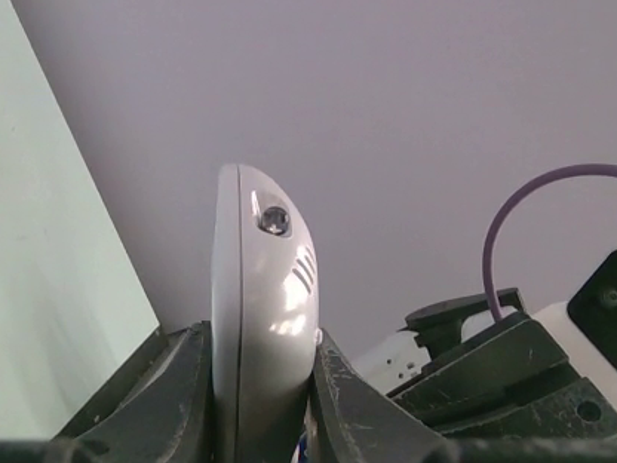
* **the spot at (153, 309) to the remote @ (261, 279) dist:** 79.9 cm
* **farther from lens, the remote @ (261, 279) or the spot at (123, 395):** the spot at (123, 395)
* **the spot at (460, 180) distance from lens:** 80.5 cm
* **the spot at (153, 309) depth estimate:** 86.2 cm
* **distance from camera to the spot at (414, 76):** 78.7 cm
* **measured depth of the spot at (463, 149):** 79.8 cm
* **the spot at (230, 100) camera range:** 80.6 cm
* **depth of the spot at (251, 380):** 10.5 cm
